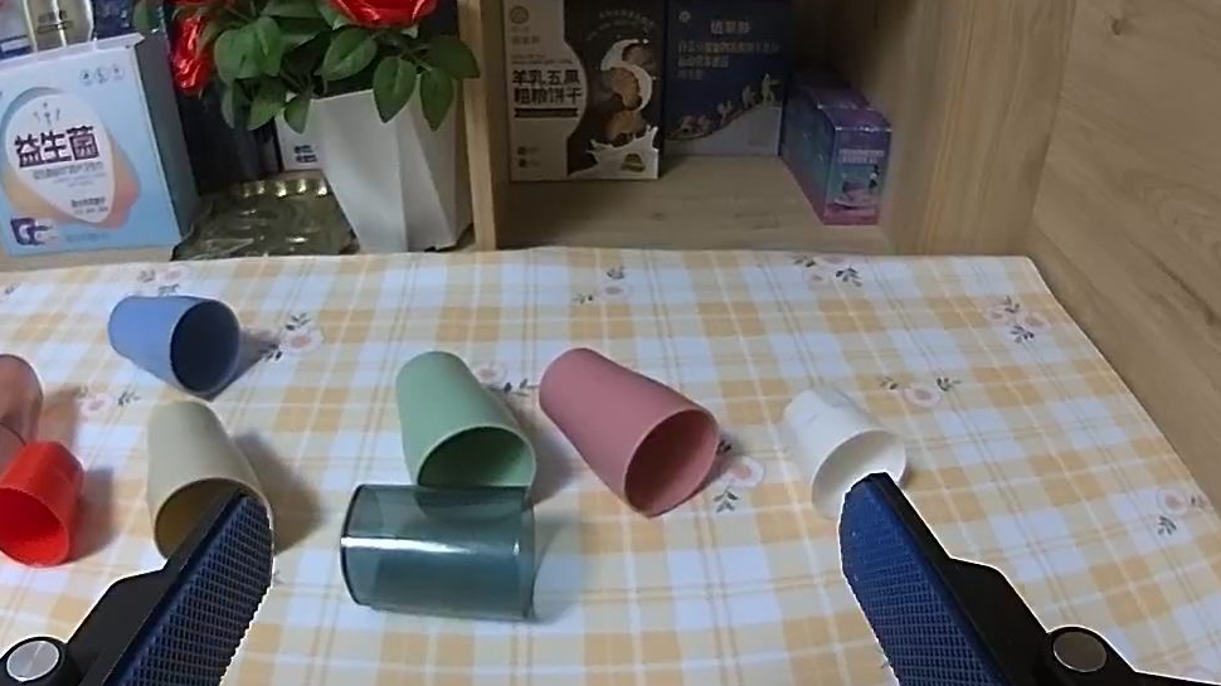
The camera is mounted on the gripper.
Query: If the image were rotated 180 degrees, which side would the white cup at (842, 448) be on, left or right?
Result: left
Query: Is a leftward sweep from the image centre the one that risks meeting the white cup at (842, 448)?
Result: no
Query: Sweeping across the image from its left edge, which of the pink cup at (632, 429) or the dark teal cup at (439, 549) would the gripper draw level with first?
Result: the dark teal cup
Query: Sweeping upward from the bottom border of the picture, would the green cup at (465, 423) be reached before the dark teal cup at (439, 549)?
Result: no
